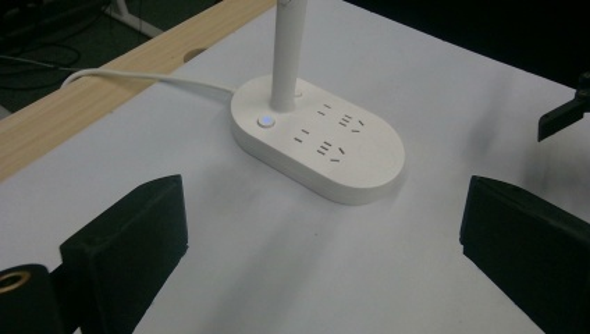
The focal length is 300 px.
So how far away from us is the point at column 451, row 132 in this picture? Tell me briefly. 34.7 cm from the camera.
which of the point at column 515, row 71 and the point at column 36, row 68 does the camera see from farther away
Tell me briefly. I'd go with the point at column 36, row 68.
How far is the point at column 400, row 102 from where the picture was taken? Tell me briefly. Somewhere near 37.0 cm.
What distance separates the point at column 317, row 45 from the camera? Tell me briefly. 42.3 cm from the camera.
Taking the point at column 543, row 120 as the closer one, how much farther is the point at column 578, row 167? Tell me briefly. That's about 7.6 cm.
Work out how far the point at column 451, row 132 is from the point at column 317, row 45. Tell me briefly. Straight line: 21.2 cm.
